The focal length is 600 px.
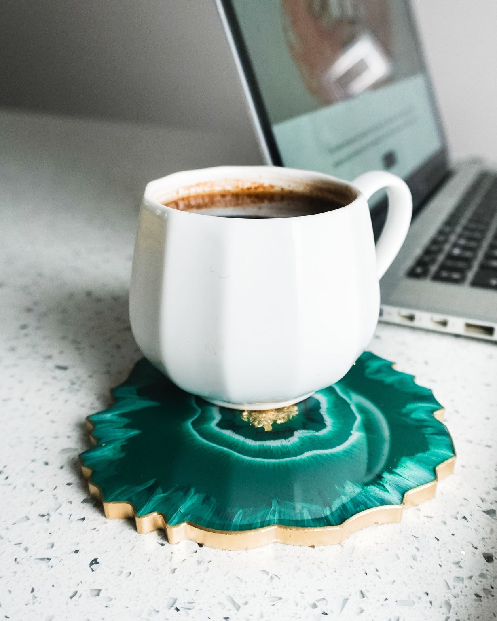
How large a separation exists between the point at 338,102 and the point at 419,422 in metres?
0.39

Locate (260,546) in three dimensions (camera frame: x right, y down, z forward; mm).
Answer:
(5, 96, 246)

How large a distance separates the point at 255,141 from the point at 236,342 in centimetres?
79

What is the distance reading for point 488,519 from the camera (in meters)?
0.27

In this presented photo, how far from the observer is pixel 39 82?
3.51 ft

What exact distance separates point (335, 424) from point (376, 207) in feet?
1.02

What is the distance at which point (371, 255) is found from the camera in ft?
0.98

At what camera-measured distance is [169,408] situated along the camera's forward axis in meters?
0.32

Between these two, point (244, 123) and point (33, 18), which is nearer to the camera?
point (33, 18)

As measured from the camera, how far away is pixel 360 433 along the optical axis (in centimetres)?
30

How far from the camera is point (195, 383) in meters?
0.29

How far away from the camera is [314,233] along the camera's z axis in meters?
0.26

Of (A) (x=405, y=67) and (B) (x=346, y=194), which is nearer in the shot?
(B) (x=346, y=194)

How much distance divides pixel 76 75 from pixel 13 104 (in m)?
0.22

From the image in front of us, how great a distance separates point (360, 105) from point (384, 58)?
18 centimetres

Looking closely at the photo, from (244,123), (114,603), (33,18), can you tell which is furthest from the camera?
(244,123)

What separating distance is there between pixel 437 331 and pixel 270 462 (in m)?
0.21

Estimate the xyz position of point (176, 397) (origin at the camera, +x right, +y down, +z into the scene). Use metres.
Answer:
(-0.04, 0.05, 0.33)

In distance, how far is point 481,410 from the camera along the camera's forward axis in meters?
0.34

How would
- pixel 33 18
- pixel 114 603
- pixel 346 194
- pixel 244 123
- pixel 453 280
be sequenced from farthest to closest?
1. pixel 244 123
2. pixel 33 18
3. pixel 453 280
4. pixel 346 194
5. pixel 114 603

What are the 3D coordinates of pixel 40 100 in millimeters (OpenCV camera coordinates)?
(-406, -410, 1169)

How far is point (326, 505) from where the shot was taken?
9.9 inches

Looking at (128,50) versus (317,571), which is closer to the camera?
(317,571)
